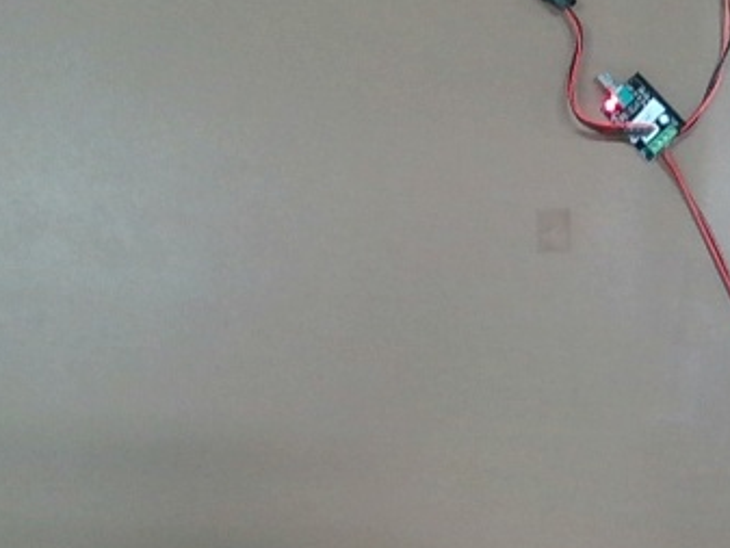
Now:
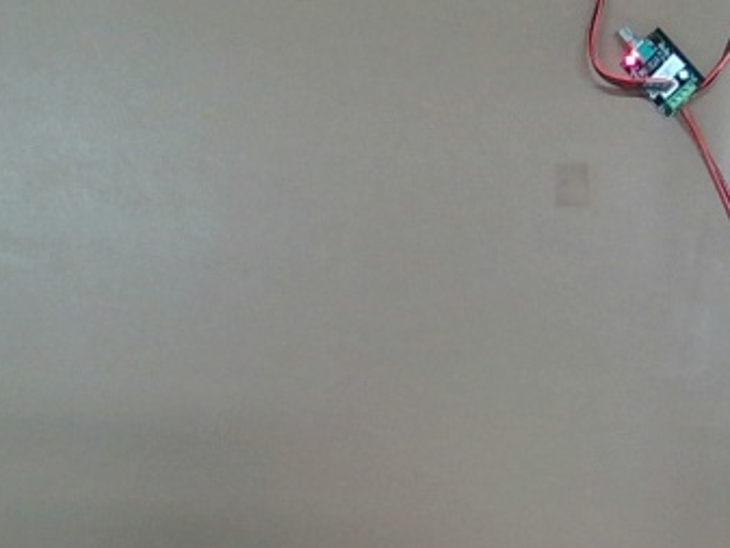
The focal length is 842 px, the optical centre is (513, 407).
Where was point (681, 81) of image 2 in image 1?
[661, 125]
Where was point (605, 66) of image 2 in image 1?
[585, 111]
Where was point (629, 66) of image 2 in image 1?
[609, 111]
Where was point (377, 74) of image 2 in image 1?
[357, 123]
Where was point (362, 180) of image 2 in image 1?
[343, 229]
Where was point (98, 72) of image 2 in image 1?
[78, 125]
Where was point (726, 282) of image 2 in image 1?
[712, 325]
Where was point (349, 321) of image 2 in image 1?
[331, 370]
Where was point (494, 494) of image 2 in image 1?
[481, 544]
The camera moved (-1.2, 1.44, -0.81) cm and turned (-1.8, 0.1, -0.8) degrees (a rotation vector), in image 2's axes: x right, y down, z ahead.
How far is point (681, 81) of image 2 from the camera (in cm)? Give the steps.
Match in image 1: (661, 125)
Lens distortion: small
Without the rotation = (661, 125) rotated by (1.8, -0.1, 0.8) degrees = (665, 97)
Shift in x = 665 - 681 = -16 px
Pixels from centre = 665 - 513 = 152 px
Depth = (focal length * move right - pixels from centre * move ahead) / shift = (842 * (-1.2) - 152 * (-0.81)) / (-16) = (-1010.4 - (-123.12)) / (-16) = -887.28 / (-16) = 55.5 cm
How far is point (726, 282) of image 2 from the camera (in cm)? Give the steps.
Match in image 1: (712, 325)
Lens distortion: small
Without the rotation = (712, 325) rotated by (1.8, -0.1, 0.8) degrees = (712, 301)
Shift in y = 301 - 282 = 19 px
Pixels from centre = 301 - 407 = -106 px
Depth = (focal length * move down - pixels from centre * move ahead) / shift = (842 * 1.44 - (-106) * (-0.81)) / 19 = (1212.48 - 85.86) / 19 = 1126.62 / 19 = 59.3 cm
